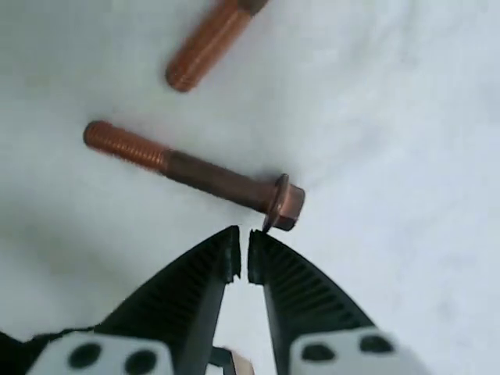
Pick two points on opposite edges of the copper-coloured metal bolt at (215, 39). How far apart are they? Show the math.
Physical size ≈ 1.1 cm
Endpoints: (199, 25), (227, 49)
Apparent size = √((227 - 199)² + (49 - 25)²) = 37 px
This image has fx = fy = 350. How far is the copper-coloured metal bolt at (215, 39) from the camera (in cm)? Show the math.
Distance = focal length · physical size / apparent size = 350 · 1.1 / 37 = 10.4 cm
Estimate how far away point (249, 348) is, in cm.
18.3
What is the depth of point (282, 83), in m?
0.115
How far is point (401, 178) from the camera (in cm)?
12.7
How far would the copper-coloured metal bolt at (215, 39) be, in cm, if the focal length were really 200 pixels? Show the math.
Distance = focal length · physical size / apparent size = 200 · 1.1 / 37 = 5.9 cm
